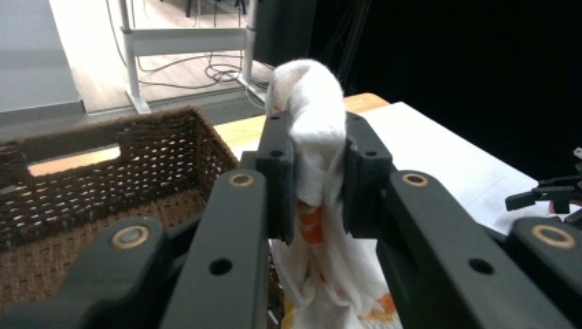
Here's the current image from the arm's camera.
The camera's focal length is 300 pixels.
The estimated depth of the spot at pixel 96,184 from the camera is 33.3cm.
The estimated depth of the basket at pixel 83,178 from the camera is 32.1cm.
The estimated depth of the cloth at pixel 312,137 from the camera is 9.2cm.
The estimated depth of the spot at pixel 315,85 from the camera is 11.0cm.
